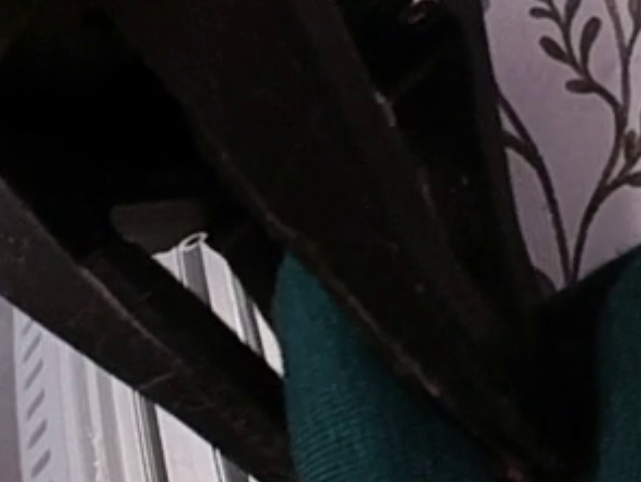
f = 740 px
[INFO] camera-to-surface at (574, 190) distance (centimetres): 11.0
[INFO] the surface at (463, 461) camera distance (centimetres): 7.6
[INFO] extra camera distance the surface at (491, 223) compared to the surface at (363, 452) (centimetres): 2.1
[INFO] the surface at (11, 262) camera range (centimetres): 9.0
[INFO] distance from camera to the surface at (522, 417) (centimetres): 8.0
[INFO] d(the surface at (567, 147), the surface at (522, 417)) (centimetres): 5.1
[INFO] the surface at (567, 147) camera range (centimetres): 11.4
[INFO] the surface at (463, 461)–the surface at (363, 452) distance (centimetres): 1.1
